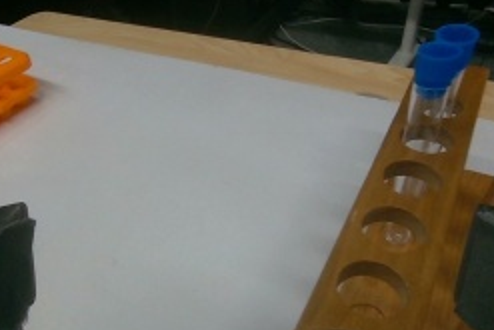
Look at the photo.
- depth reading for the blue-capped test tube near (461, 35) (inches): 7.3
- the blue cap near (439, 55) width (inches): 0.6
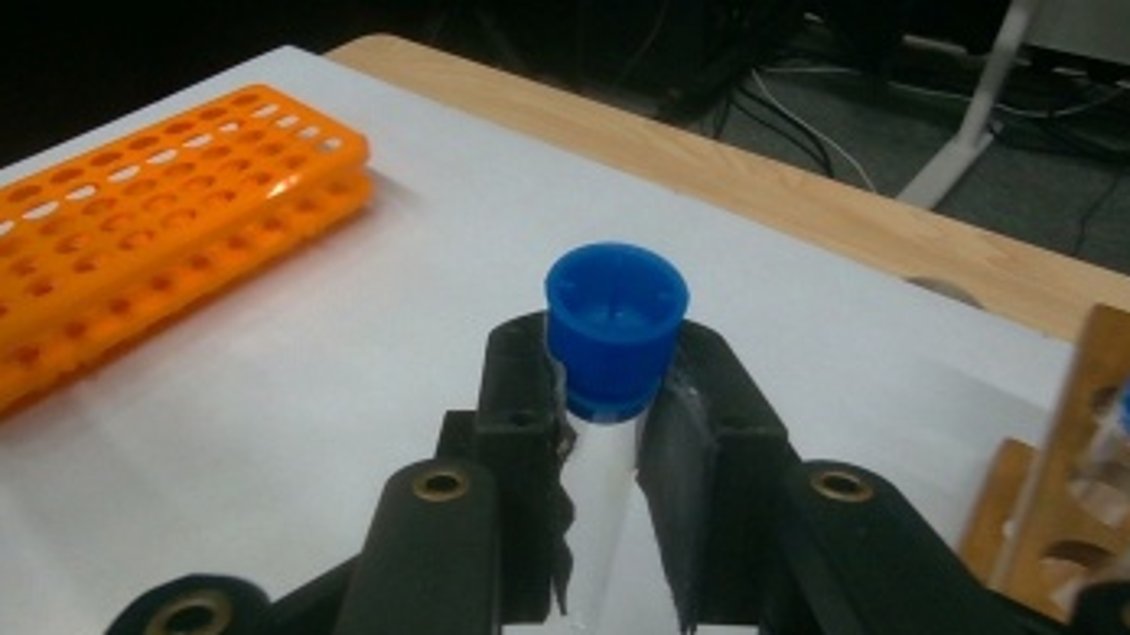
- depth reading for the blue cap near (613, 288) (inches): 2.9
